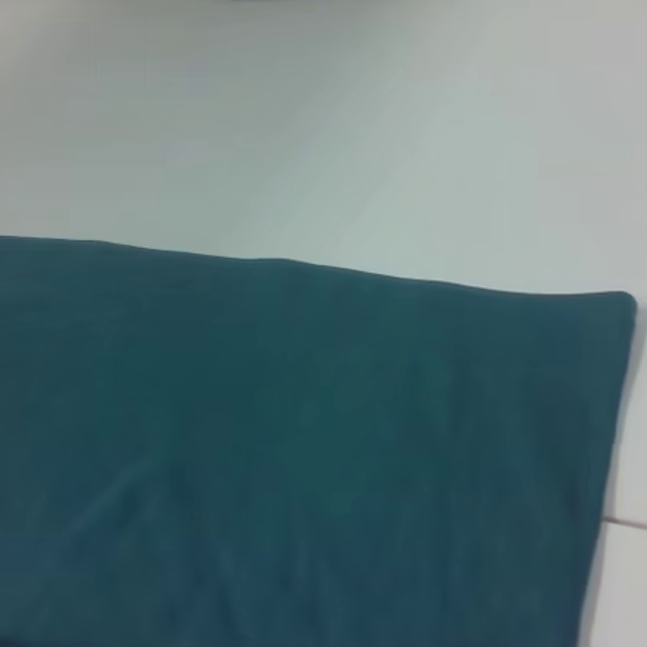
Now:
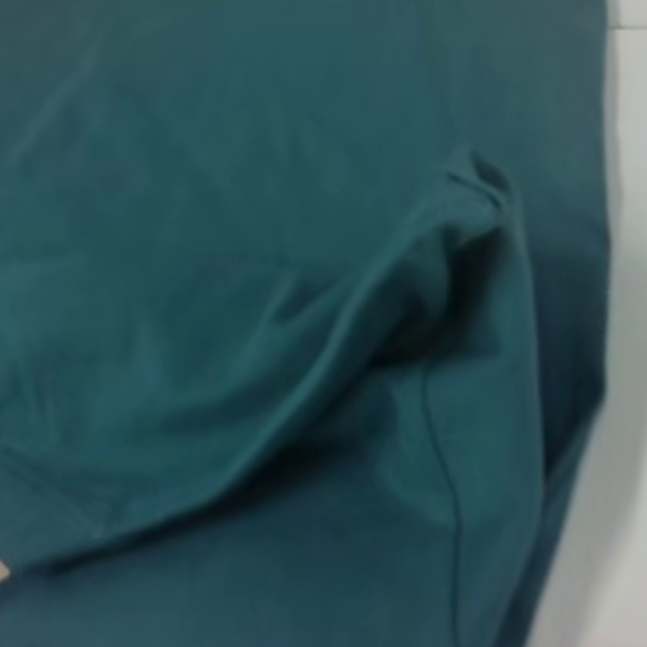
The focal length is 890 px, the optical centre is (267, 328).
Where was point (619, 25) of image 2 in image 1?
[607, 513]
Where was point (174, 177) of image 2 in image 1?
[199, 596]
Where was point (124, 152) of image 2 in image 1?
[158, 559]
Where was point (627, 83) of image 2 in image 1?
[611, 576]
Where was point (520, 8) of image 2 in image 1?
[521, 477]
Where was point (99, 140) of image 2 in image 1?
[137, 542]
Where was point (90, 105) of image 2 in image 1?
[134, 503]
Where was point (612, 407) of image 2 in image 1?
out of view
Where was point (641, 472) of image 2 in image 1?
out of view
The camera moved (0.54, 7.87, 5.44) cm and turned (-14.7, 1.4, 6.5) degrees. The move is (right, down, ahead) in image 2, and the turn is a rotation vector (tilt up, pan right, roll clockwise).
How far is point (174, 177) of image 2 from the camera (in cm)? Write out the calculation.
Match in image 1: (199, 596)
Lens distortion: small
With the camera's turn undone = (199, 596) rotated by (14.7, -1.4, -6.5) degrees = (197, 368)
Shift in y = 368 - 177 = 191 px
Pixels from centre = 368 - 328 = 40 px
Depth = (focal length * move down - pixels from centre * move ahead) / shift = (890 * 7.87 - 40 * 5.44) / 191 = (7004.3 - 217.6) / 191 = 6786.7 / 191 = 35.5 cm
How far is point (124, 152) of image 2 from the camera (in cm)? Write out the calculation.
Match in image 1: (158, 559)
Lens distortion: small
With the camera's turn undone = (158, 559) rotated by (14.7, -1.4, -6.5) degrees = (153, 338)
Shift in y = 338 - 152 = 186 px
Pixels from centre = 338 - 328 = 10 px
Depth = (focal length * move down - pixels from centre * move ahead) / shift = (890 * 7.87 - 10 * 5.44) / 186 = (7004.3 - 54.4) / 186 = 6949.9 / 186 = 37.4 cm
